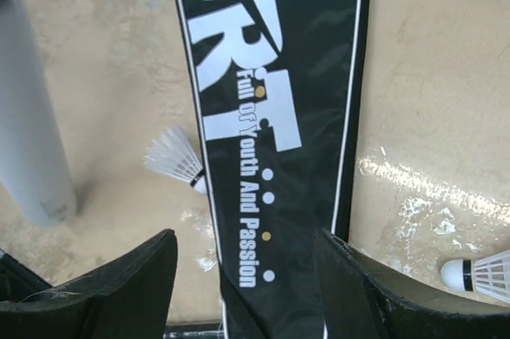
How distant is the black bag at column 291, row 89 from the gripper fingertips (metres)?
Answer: 0.226 metres
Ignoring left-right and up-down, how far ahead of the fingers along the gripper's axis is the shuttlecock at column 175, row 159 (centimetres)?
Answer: 17.5 centimetres
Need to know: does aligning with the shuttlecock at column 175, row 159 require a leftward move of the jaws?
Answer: Yes
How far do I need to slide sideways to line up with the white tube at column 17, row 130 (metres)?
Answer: 0.196 metres to the left
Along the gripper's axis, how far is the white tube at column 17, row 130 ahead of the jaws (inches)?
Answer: 5.5 inches
